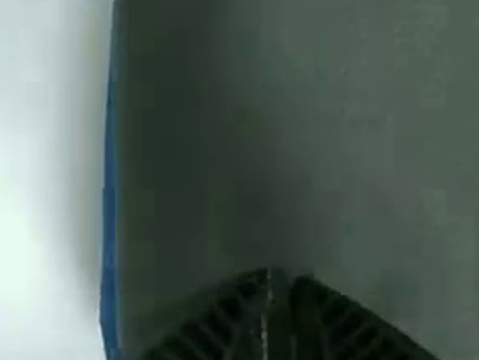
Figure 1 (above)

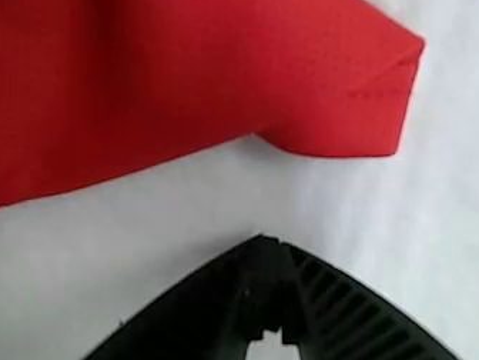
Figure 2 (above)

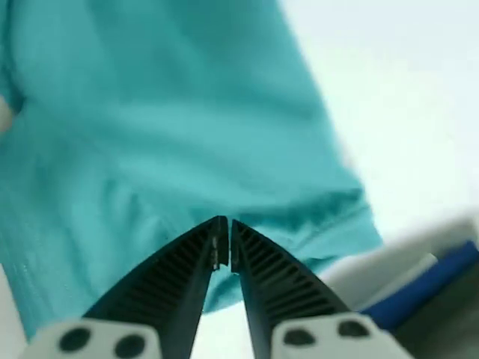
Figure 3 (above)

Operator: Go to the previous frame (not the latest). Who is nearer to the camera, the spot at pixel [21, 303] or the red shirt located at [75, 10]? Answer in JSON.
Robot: {"value": "red shirt located at [75, 10]"}
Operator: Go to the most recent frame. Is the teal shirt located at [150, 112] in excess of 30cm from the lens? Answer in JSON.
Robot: {"value": false}
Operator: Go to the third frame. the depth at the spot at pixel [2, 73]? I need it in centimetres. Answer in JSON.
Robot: {"value_cm": 17.0}
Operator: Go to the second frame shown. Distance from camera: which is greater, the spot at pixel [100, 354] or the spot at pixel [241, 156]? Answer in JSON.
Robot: {"value": "spot at pixel [241, 156]"}
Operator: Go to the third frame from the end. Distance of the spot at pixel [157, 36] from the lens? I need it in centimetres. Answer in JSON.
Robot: {"value_cm": 15.7}
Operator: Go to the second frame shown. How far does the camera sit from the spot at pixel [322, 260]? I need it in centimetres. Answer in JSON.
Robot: {"value_cm": 12.3}
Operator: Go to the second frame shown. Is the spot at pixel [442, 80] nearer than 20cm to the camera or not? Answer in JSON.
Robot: {"value": true}
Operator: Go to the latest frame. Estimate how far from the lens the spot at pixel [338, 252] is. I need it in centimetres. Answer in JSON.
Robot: {"value_cm": 22.0}
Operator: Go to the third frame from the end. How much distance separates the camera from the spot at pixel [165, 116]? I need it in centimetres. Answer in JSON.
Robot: {"value_cm": 15.7}
